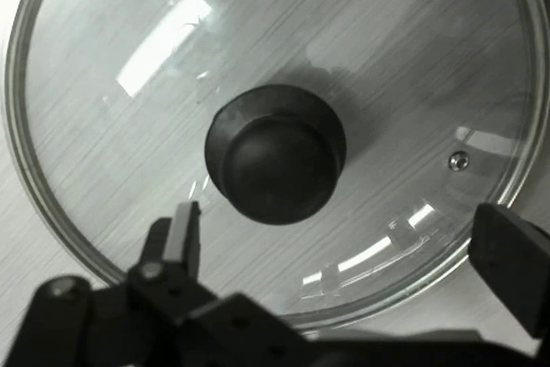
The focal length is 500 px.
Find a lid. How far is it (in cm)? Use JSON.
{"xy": [288, 64], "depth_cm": 22.7}
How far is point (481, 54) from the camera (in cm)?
22.4
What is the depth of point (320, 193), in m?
0.20
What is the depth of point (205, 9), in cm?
21.8
